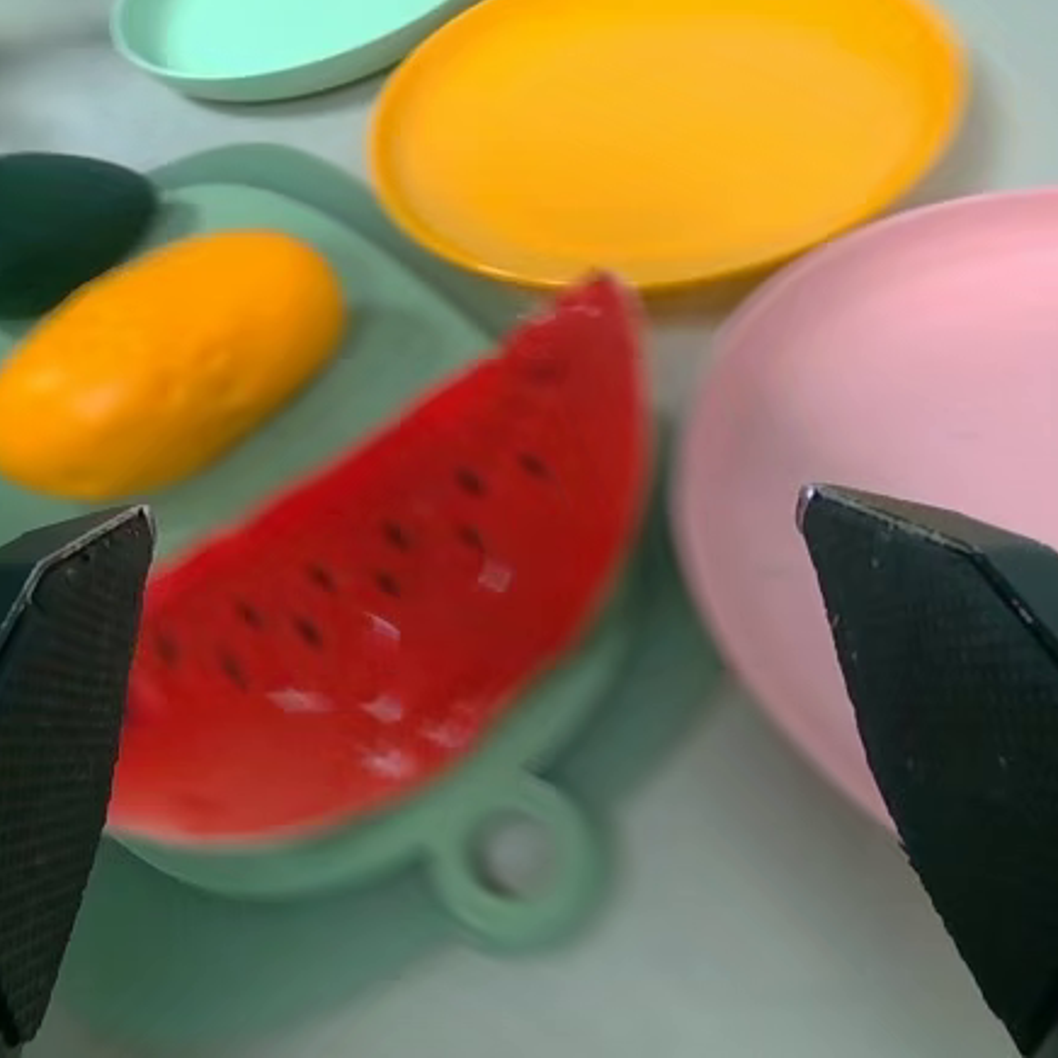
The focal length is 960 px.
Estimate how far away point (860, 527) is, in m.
0.089
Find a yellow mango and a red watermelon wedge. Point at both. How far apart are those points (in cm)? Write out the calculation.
Yellow mango: at (161, 365), depth ≈ 25.8 cm
Red watermelon wedge: at (338, 644), depth ≈ 18.9 cm
Offset in the image plane ≈ 8.1 cm
Depth offset = 25.8 - 18.9 = 6.9 cm
Total distance = √(offset in the image plane² + depth offset²) = √(8.1² + 6.9²) = 10.6 cm
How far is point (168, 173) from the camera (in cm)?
41.0
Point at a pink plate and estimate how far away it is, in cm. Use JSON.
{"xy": [969, 355], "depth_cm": 25.0}
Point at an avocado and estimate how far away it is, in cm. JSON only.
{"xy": [3, 234], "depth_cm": 32.4}
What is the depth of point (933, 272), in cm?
25.9
